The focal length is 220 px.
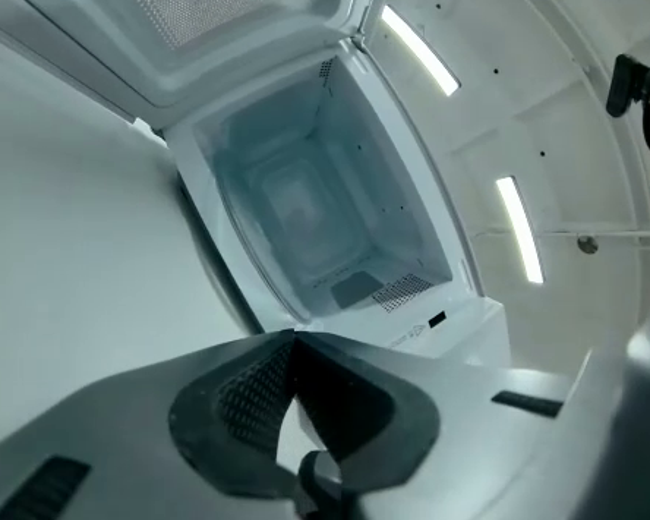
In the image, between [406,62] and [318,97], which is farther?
[406,62]

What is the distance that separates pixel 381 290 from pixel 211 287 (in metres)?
0.223

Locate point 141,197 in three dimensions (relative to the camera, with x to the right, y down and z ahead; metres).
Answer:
(-0.141, -0.044, 0.131)

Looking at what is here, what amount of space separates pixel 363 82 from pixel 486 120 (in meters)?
3.057

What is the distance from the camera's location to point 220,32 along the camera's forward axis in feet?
0.325

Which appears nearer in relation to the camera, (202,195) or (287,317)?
(202,195)

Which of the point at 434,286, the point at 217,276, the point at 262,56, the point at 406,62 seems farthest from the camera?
the point at 406,62

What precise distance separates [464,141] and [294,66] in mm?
3394

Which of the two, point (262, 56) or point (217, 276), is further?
point (217, 276)

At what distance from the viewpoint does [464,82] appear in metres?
1.949

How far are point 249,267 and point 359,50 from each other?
0.265m

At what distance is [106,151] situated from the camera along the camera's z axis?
9.8 cm

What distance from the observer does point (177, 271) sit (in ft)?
0.491

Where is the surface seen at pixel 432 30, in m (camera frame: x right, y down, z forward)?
(1.456, -2.707, 1.719)

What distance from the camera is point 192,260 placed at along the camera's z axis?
17.7 cm

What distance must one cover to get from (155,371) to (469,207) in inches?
154.44

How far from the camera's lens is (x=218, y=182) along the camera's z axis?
0.621ft

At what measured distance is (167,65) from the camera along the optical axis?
0.098 meters

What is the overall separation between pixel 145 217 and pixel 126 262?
0.161 feet

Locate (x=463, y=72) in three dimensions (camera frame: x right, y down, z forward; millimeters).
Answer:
(1754, -2122, 1868)

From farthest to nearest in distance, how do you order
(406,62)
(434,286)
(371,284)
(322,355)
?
(406,62)
(371,284)
(434,286)
(322,355)

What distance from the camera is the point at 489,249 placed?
256.3 cm

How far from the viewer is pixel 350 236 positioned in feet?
1.576
